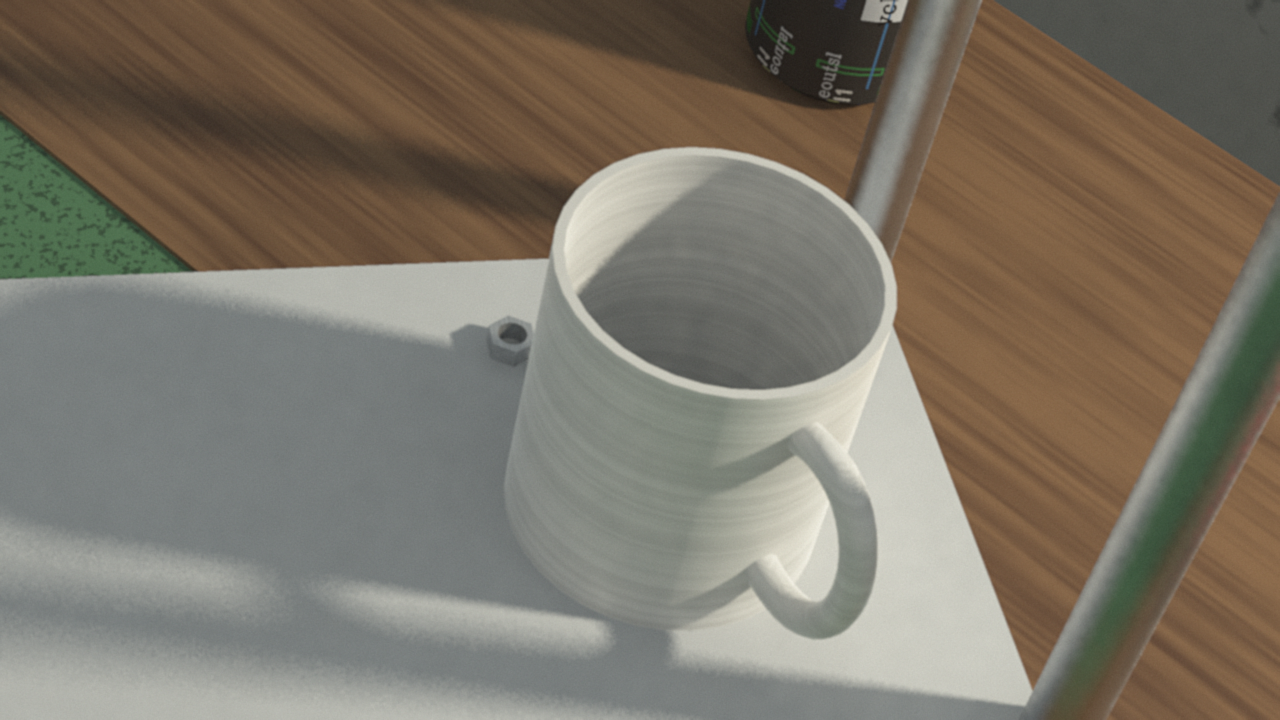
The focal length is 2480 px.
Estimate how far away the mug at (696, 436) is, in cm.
66.9
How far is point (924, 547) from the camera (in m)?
0.709
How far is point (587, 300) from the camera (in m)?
0.687
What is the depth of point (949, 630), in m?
0.690
